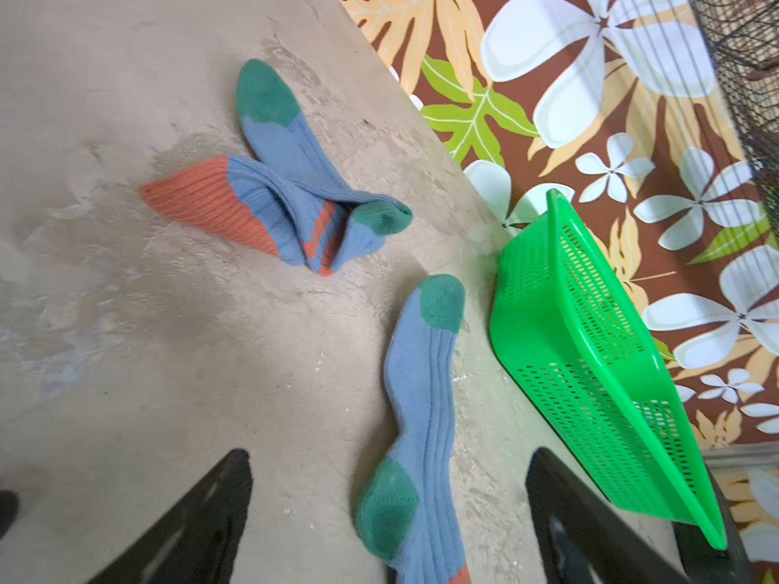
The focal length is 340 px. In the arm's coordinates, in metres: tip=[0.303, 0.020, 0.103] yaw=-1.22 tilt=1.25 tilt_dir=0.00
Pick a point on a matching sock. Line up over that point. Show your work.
Matching sock: at (279, 205)
Going straight down, the gripper lands at: (247, 496)
Offset right in the picture ≈ -0.029 m (as if seen from straight overhead; perspective puts the point's pixel right of the landing spot)
Offset up in the picture ≈ 0.127 m
Picture right, in the arm's axes = (cos(yaw), sin(yaw)) = (cos(-1.22), sin(-1.22)) = (0.344, -0.939)
Picture up, in the arm's axes = (-sin(yaw), cos(yaw)) = (0.939, 0.344)
Move = offset right × picture right + offset up × picture up = -0.029 × (0.344, -0.939) + 0.127 × (0.939, 0.344) = (0.109, 0.071) m
Target = tip + move = (0.303, 0.020) + (0.109, 0.071) = (0.412, 0.091) m
Length of the move = √(0.109² + 0.071²) = 0.130 m
Lined up before the move (within 0.02 m)? 0.130 ≥ 0.02, so no
